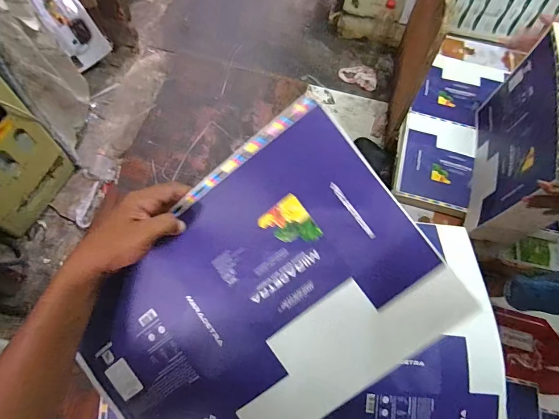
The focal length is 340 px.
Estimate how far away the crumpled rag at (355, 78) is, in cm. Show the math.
Opposite edges: (339, 69), (377, 85)
Real size: about 15.5 cm
Apparent size = sqrt((377 - 339)^2 + (85 - 69)^2) = 41 px
Distance = focal length * real size / apparent size = 340 * 15.5 / 41 = 128.5 cm
